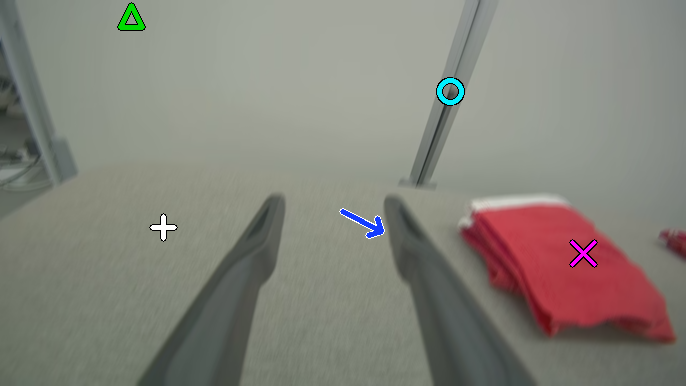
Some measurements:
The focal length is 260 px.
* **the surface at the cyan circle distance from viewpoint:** 65.0 cm
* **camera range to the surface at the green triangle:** 54.4 cm
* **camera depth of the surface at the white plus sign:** 27.1 cm
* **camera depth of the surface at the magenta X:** 23.6 cm
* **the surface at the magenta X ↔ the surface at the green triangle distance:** 86.2 cm
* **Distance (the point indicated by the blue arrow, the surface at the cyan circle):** 50.0 cm
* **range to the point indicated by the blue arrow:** 30.8 cm
